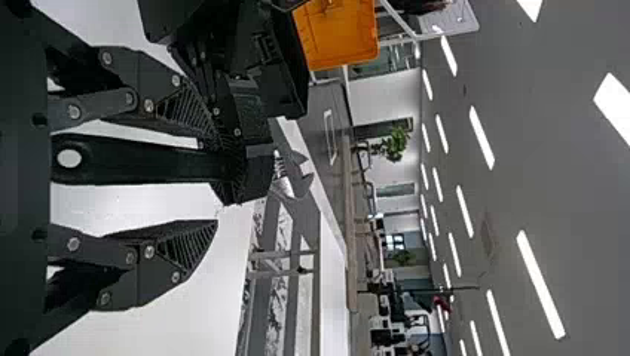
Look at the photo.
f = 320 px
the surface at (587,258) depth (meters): 2.86
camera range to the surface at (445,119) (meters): 7.69
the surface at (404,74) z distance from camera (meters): 8.69
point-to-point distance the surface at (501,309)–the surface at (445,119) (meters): 4.26
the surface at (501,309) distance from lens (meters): 5.52
